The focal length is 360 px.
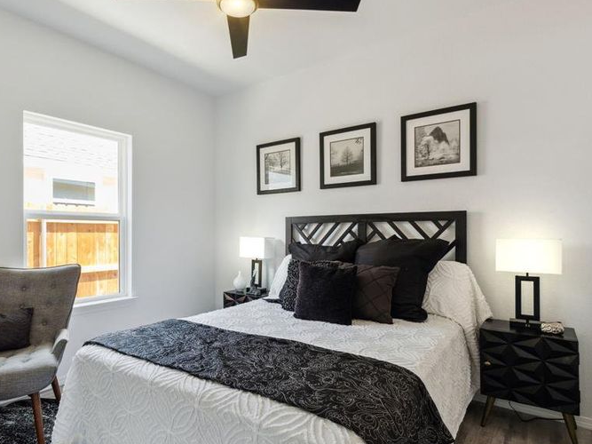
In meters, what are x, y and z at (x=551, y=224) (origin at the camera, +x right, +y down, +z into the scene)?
(1.70, 0.02, 2.63)

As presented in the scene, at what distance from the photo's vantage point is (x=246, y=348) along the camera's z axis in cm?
178

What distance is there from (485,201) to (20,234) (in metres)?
3.52

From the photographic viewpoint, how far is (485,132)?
2.87 m

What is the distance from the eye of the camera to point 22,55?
2.63 meters

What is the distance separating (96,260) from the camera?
126 inches

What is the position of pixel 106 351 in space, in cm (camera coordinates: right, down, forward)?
(-96, 66, 174)

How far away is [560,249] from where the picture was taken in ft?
7.58

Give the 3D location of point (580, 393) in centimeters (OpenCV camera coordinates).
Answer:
(184, 112, 252)

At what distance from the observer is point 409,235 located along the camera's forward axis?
313 cm

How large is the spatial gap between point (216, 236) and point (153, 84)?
5.89ft

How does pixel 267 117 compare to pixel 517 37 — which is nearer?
pixel 517 37

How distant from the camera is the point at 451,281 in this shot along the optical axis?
2666 millimetres

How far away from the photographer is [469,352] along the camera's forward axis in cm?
247

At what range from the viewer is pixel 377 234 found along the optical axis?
3.24 meters

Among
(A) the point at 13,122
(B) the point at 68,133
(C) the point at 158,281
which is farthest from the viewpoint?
(C) the point at 158,281

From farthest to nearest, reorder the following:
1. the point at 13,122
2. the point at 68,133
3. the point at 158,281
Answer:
1. the point at 158,281
2. the point at 68,133
3. the point at 13,122

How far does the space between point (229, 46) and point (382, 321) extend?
2604 mm

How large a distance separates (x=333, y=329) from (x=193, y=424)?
1092mm

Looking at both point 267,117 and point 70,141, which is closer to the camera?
point 70,141

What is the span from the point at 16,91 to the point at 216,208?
2.26 meters

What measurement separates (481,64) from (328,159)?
1.37 m

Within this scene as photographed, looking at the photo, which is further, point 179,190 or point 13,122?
point 179,190
